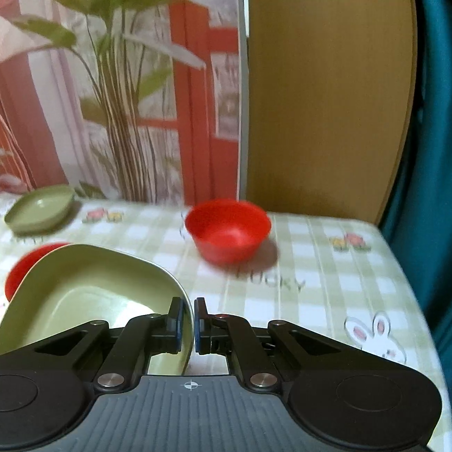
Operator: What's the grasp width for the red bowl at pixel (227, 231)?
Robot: 11.1cm
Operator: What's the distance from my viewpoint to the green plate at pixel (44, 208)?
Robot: 49.2cm
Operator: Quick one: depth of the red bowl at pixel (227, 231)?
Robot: 39.2cm
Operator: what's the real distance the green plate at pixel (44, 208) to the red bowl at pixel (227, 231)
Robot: 38.4cm
